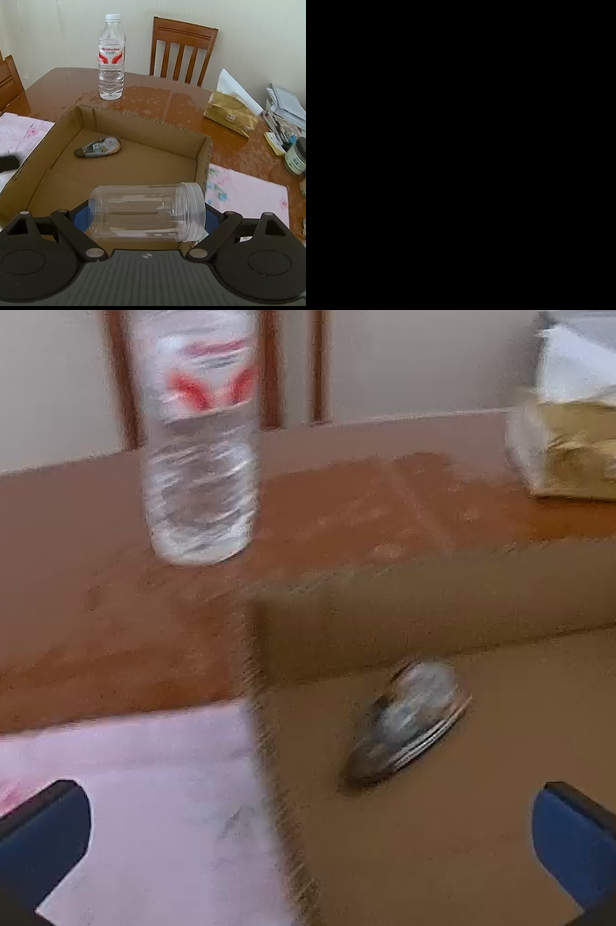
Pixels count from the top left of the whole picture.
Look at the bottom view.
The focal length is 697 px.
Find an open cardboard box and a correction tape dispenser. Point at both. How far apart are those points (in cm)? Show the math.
Open cardboard box: pixel (468, 578), depth: about 32.8 cm
Correction tape dispenser: pixel (405, 725), depth: about 30.6 cm
Difference across the image: about 7.5 cm
Depth difference = 32.8 - 30.6 = 2.2 cm
Total distance = sqrt(difference across the image^2 + depth difference^2) = sqrt(7.5^2 + 2.2^2) = 7.8 cm
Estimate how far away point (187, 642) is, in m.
0.385
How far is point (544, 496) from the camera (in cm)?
50.9
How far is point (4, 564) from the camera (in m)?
0.440
